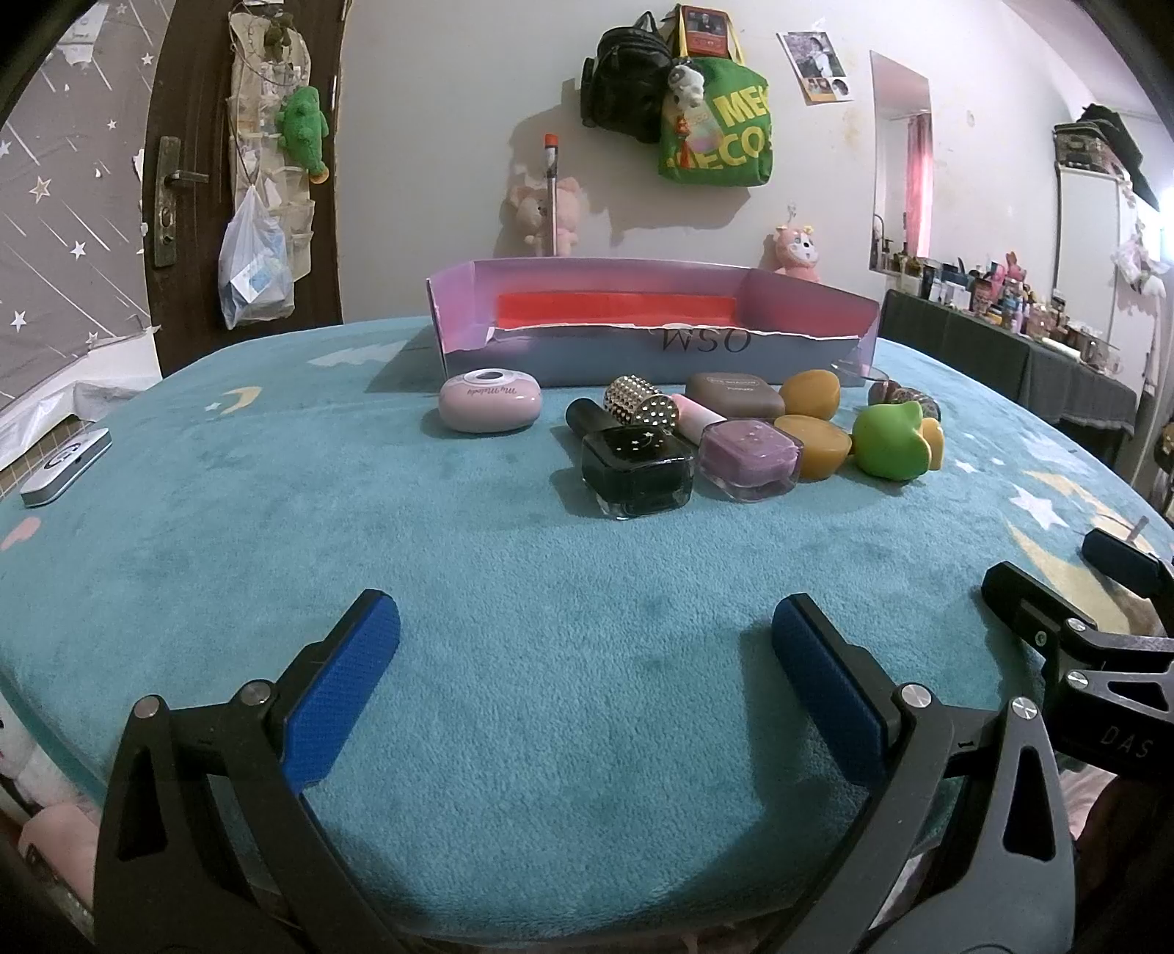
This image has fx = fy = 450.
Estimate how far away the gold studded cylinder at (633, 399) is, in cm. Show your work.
Physical size: about 3.4 cm
Opposite edges: (604, 396), (675, 405)
Size in the image = sqrt((675 - 604)^2 + (405 - 396)^2) = 72 px
Depth = focal length * physical size / size in the image = 450 * 3.4 / 72 = 21.2 cm
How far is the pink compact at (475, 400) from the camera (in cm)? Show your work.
Physical size: about 4.9 cm
Opposite edges: (439, 400), (541, 400)
Size in the image = 541 - 439 = 102 px
Depth = focal length * physical size / size in the image = 450 * 4.9 / 102 = 21.6 cm
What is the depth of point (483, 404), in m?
0.203
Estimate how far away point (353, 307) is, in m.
1.252
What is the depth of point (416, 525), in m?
0.148
